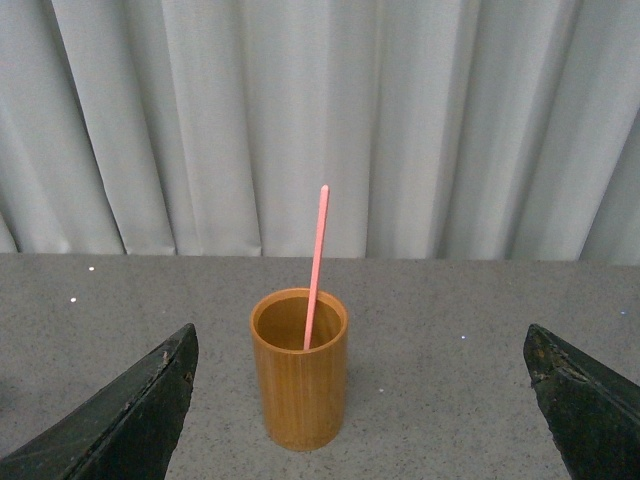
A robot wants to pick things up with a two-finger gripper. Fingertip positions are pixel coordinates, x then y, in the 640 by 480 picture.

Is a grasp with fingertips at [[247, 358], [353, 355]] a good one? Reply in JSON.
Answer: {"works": true}

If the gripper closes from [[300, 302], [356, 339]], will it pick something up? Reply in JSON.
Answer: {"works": false, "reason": "slips"}

